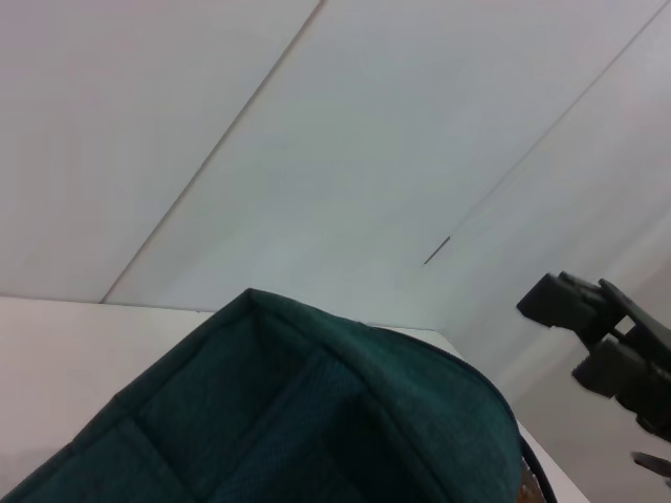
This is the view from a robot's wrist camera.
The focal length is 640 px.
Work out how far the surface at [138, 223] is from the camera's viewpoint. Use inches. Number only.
17

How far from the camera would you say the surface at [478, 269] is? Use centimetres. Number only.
85

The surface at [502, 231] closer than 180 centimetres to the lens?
yes

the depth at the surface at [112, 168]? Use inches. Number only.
15

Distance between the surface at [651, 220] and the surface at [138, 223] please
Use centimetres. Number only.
101

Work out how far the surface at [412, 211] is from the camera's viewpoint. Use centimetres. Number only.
63

